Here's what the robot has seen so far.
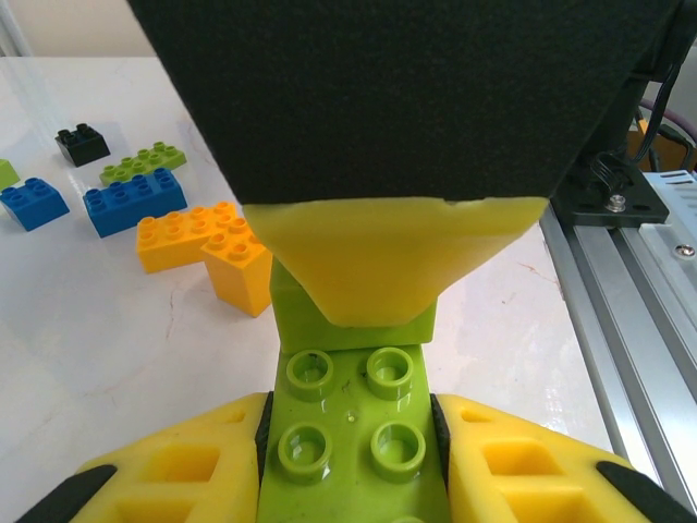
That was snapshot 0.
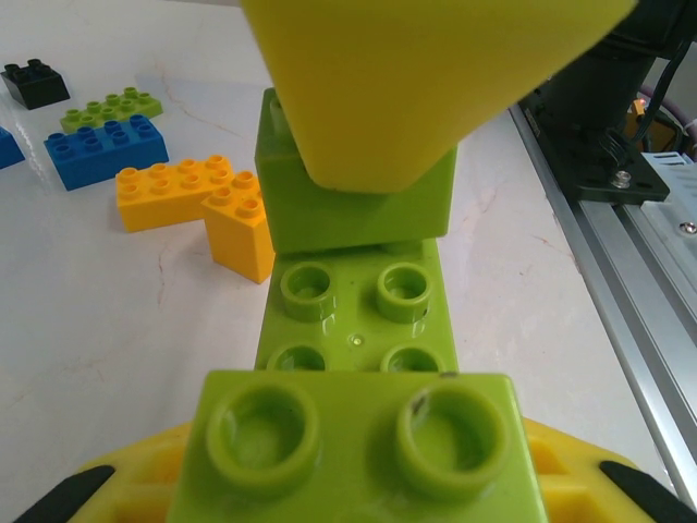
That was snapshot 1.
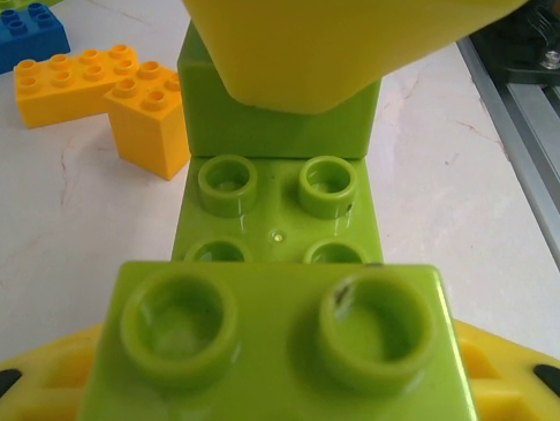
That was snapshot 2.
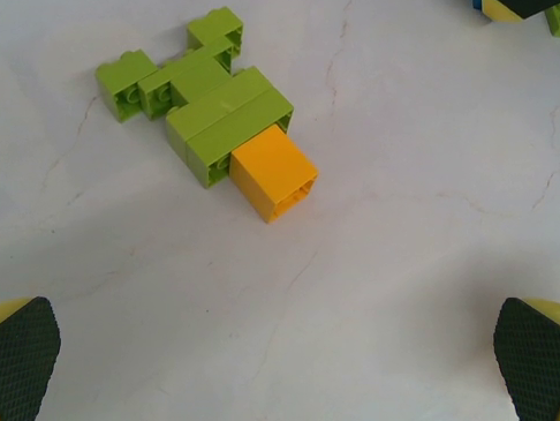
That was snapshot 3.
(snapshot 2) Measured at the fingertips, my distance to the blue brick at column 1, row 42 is 9.7 inches.
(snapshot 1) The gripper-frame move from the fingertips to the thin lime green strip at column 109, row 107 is 7.1 inches to the left, 1.5 inches up and 10.2 inches forward.
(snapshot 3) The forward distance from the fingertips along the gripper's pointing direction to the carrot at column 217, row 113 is 6.7 inches.
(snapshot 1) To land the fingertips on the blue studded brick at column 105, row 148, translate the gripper 6.0 inches to the left, 0.8 inches up and 7.7 inches forward.
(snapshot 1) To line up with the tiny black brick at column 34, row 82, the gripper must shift left.
